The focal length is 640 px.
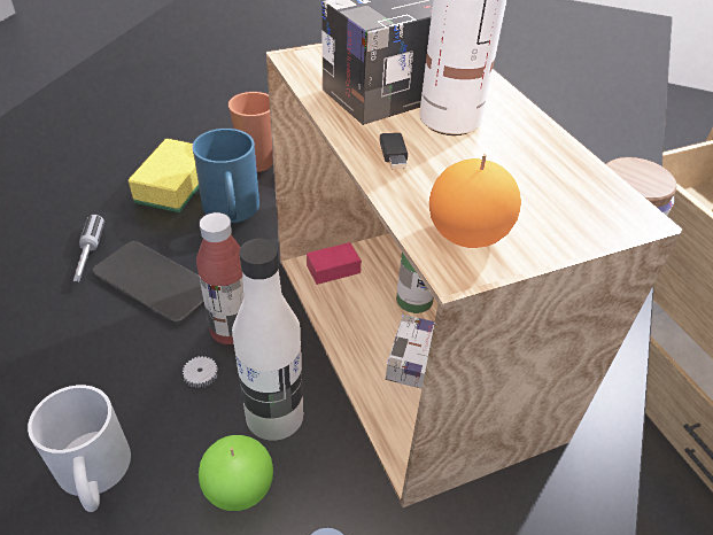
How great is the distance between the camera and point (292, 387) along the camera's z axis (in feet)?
1.935

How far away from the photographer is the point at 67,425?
604mm

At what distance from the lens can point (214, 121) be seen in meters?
1.068

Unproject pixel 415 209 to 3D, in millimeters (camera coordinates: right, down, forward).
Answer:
(42, -42, 463)

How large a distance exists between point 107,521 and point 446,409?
0.331m

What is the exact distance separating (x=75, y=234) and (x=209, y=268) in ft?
1.017

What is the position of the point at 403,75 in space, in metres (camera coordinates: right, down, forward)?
(0.039, -0.158, 0.534)

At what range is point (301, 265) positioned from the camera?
32.10 inches

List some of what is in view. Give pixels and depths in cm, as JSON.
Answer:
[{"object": "bottle", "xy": [219, 276], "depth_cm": 64.8}, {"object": "phone", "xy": [152, 281], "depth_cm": 78.0}, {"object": "mug", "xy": [72, 428], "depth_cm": 61.2}]

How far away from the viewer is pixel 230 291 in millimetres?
666

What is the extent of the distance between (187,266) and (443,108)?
0.431 m

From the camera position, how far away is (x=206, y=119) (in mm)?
1070

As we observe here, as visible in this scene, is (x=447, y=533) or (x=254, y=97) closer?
(x=447, y=533)

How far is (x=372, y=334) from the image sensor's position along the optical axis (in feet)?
2.414

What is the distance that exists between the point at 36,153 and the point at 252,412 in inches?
24.71

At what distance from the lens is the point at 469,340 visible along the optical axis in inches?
17.19

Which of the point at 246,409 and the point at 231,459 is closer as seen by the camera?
the point at 231,459

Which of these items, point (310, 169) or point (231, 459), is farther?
point (310, 169)
